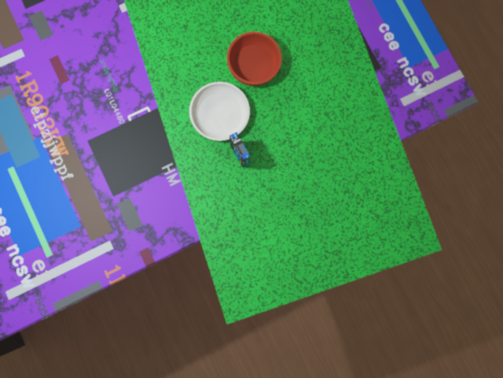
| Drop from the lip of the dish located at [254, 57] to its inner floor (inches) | 1.0 in |
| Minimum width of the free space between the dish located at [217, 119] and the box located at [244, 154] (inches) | 0.2 in |
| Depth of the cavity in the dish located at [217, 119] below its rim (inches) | 0.6 in |
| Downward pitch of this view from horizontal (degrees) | 82 deg |
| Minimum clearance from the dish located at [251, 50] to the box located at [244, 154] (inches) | 3.6 in |
